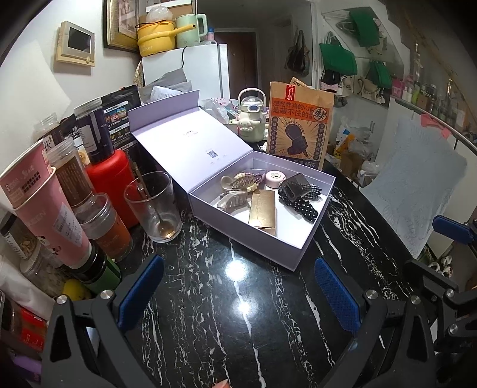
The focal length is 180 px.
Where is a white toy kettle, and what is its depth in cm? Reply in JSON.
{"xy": [252, 119], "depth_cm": 56.6}
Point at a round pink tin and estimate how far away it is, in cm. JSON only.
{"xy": [274, 178], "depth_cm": 41.5}
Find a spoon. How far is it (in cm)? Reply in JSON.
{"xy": [166, 229], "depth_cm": 29.9}
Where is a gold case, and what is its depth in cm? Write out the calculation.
Position in the image: (262, 210)
Opposite edges: (250, 209), (275, 212)
Apparent size = sqrt((275 - 250)**2 + (212 - 209)**2) = 25 px
Actual size ~ 4.5 cm
Depth = focal length * actual size / apparent size = 180 * 4.5 / 25 = 32.4 cm
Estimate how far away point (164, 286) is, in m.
0.251
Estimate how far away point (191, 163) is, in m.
0.366
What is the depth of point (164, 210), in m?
0.276
